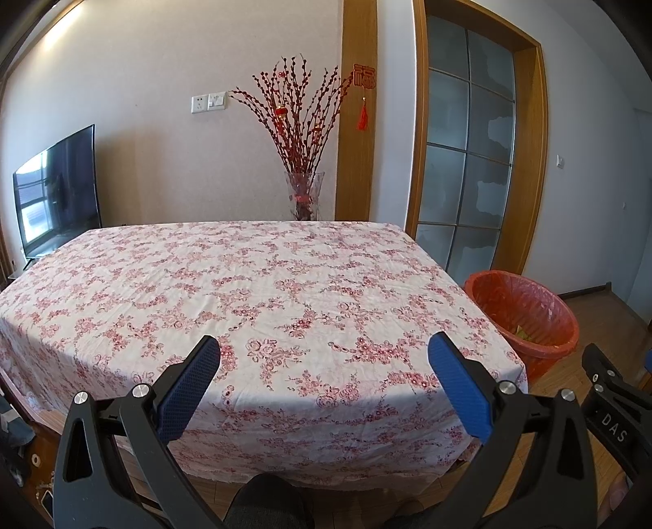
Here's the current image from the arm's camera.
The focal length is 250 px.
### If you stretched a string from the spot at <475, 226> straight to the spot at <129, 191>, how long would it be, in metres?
2.207

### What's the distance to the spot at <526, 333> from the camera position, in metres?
0.461

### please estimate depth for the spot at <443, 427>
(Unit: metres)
0.261

